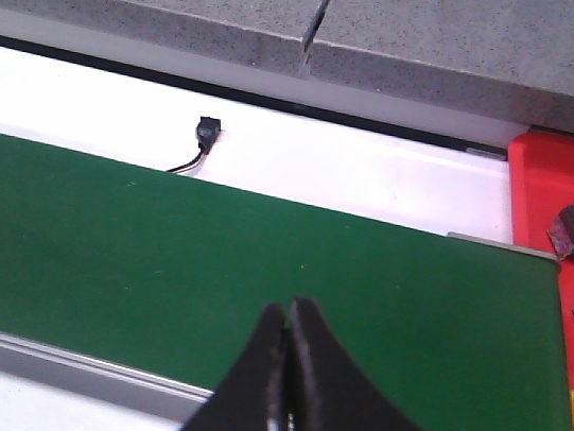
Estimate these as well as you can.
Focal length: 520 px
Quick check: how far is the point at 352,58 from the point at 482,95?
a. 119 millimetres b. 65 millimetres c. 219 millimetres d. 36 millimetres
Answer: a
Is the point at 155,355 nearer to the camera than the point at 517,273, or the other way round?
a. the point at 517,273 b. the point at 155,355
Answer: b
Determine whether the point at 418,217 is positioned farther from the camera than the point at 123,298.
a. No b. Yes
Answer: b
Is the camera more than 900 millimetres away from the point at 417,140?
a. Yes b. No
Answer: b
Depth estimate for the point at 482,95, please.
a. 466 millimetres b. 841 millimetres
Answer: a
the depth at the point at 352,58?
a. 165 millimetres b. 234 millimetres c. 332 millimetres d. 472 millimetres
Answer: d
